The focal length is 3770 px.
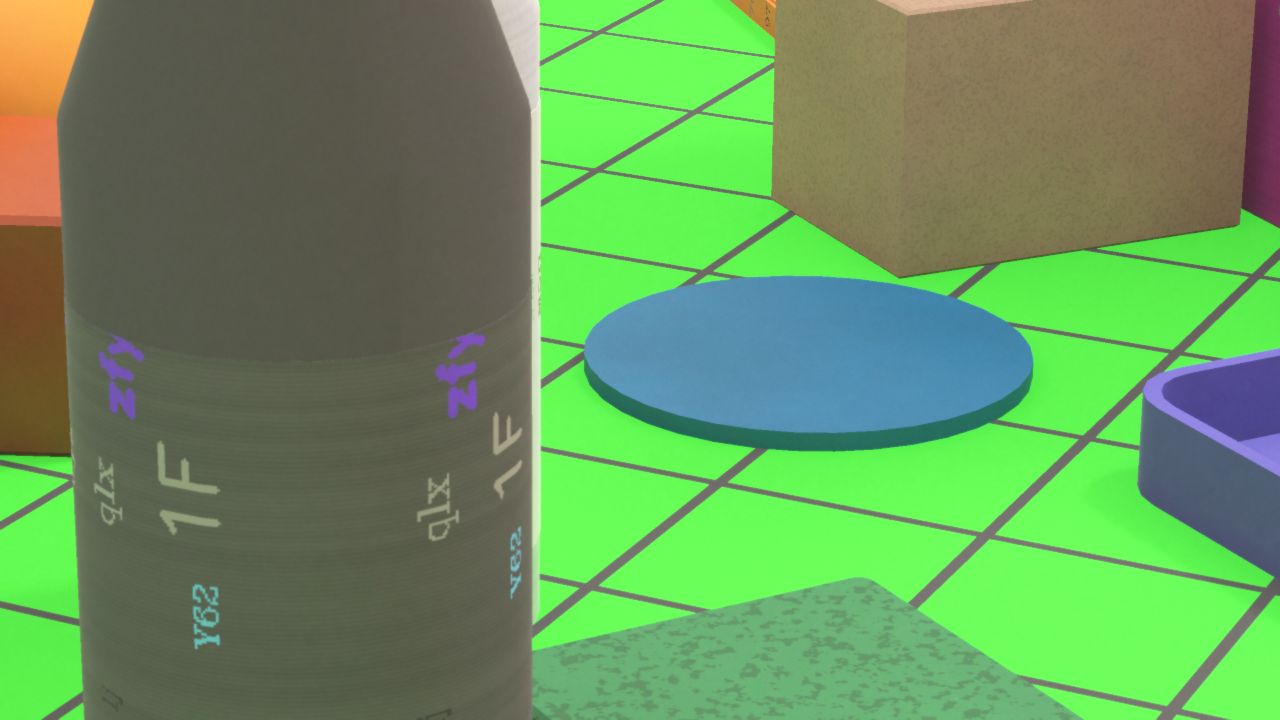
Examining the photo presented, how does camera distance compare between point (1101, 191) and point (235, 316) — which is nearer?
point (235, 316)

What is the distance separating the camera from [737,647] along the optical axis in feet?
1.877

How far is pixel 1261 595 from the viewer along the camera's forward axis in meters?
0.678

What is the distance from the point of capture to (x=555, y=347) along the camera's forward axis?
79.4cm

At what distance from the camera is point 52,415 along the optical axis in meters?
0.730

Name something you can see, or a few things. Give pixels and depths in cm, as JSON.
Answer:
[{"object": "coaster", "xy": [808, 363], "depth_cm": 77.5}]

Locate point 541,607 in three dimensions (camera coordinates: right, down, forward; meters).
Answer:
(-0.018, 0.044, 0.670)

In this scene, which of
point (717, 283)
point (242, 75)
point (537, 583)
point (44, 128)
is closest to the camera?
point (242, 75)

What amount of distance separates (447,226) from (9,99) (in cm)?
36.0

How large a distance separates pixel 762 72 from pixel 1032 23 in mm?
169

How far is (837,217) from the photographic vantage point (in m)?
0.858

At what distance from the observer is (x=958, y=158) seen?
833 mm

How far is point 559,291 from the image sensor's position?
827mm

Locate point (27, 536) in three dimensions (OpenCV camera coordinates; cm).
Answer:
(-11.3, 3.3, 69.8)

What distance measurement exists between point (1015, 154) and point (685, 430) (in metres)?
0.132

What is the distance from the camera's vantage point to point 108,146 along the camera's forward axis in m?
0.459

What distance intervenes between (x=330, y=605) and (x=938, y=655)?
0.428ft

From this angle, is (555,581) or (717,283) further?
(717,283)
